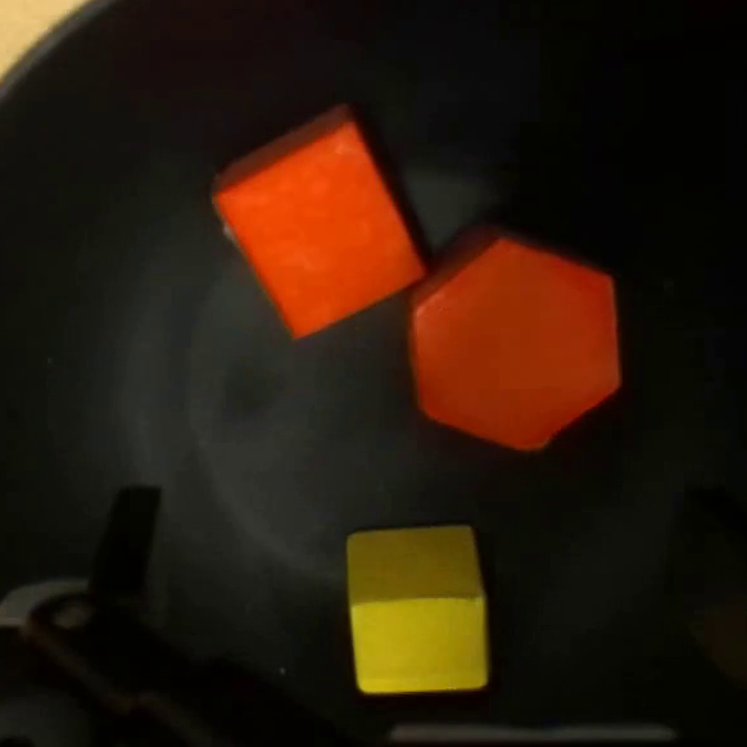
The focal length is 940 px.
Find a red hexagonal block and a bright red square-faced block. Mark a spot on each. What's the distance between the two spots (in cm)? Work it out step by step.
Red hexagonal block: pixel (517, 345), depth ≈ 17.1 cm
Bright red square-faced block: pixel (321, 227), depth ≈ 16.5 cm
Difference in the image plane ≈ 4.1 cm
Depth difference = 17.1 - 16.5 = 0.6 cm
Straight-line distance = √(difference in the image plane² + depth difference²) = √(4.1² + 0.6²) = 4.1 cm
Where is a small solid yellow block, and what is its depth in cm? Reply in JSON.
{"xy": [417, 615], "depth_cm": 19.1}
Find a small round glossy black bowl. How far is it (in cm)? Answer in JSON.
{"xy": [21, 349], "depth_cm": 16.3}
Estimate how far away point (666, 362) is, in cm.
18.2
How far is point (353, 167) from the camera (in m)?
0.158
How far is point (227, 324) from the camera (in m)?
0.194
